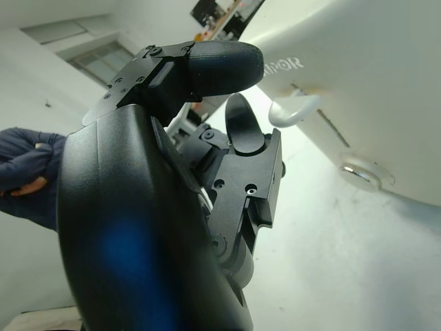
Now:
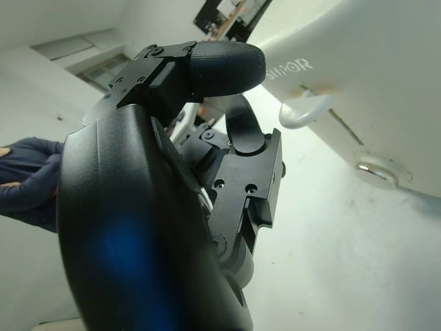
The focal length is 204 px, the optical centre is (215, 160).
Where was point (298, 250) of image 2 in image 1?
[281, 247]
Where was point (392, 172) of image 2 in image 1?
[375, 175]
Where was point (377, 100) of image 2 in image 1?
[365, 103]
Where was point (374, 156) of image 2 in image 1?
[359, 159]
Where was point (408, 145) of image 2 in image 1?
[393, 149]
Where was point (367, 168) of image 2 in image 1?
[352, 170]
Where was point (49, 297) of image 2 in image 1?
[33, 287]
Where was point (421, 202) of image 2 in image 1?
[402, 205]
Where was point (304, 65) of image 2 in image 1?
[295, 64]
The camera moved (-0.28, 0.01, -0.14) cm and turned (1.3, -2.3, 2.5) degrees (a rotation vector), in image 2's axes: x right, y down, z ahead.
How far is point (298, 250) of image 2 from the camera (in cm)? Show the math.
Same point in image 1: (281, 247)
Lens distortion: small
Without the rotation = (281, 247) rotated by (-1.3, 2.3, -2.5) degrees = (295, 251)
Disparity in x = 295 − 298 = -3 px, too small to triangulate
Depth ≈ 23.0 cm
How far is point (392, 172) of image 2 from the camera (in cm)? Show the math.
Same point in image 1: (375, 175)
Lens distortion: small
Without the rotation = (375, 175) rotated by (-1.3, 2.3, -2.5) degrees = (390, 173)
Disparity in x = 390 − 392 = -2 px, too small to triangulate
Depth ≈ 13.9 cm
